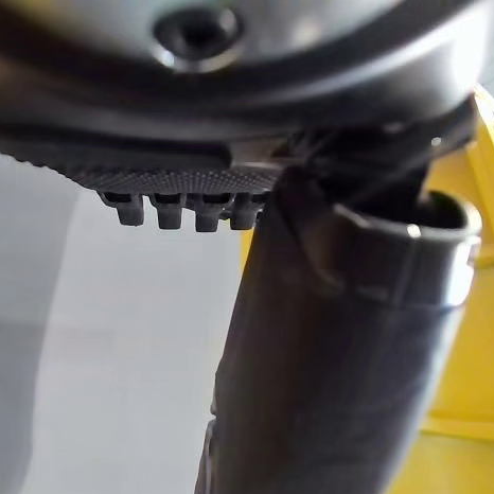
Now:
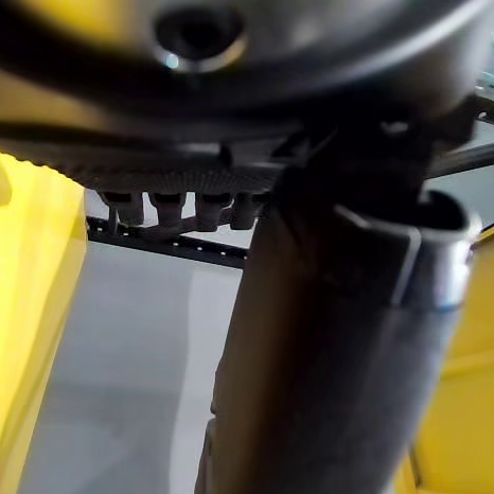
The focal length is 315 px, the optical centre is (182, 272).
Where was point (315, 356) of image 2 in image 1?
on the gripper
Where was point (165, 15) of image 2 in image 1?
on the gripper
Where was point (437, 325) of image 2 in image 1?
on the gripper
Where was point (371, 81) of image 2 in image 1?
on the gripper
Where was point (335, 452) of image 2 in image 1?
on the gripper
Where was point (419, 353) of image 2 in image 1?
on the gripper
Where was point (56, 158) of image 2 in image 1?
on the gripper
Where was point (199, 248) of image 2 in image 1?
hidden
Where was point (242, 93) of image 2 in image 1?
on the gripper
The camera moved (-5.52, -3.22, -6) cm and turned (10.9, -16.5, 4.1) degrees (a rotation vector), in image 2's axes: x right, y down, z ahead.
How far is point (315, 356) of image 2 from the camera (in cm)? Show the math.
In image 1: it moves with the camera, so can't triangulate
Estimated depth ~ 4.8 cm
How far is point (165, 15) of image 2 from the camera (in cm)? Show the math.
In image 1: it moves with the camera, so can't triangulate
Estimated depth ~ 4.0 cm
